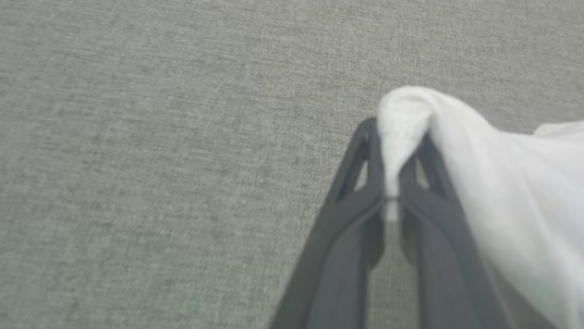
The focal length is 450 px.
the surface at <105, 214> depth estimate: 0.156 meters
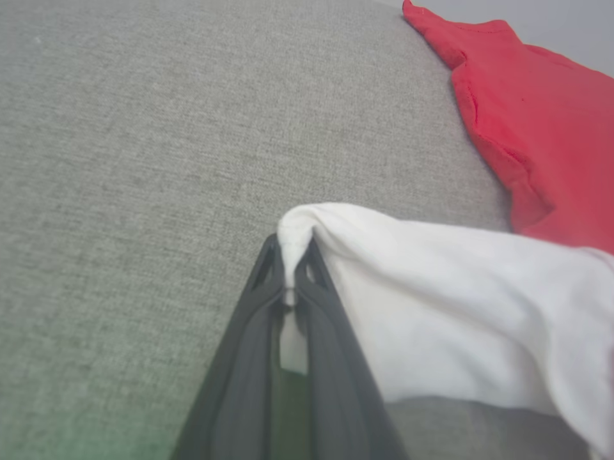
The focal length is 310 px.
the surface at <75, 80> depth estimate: 0.127 meters
